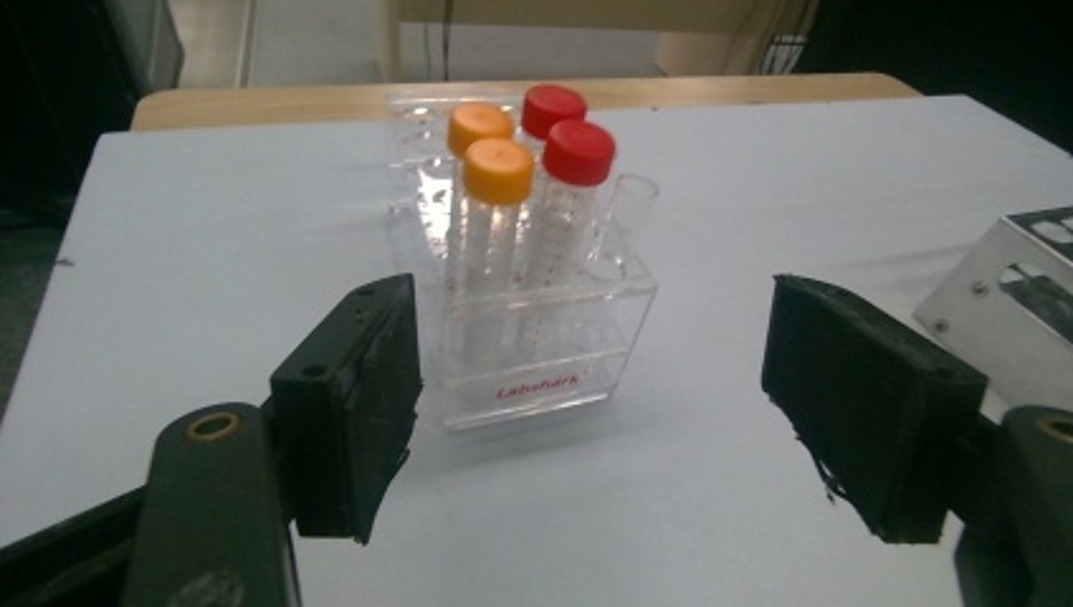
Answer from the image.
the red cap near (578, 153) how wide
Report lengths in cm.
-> 1.9 cm
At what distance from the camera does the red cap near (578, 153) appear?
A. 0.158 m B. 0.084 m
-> A
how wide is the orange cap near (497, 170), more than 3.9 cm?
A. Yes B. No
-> B
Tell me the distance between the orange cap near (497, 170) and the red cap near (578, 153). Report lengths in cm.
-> 2.4 cm
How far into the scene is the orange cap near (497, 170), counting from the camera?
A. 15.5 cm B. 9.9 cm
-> A
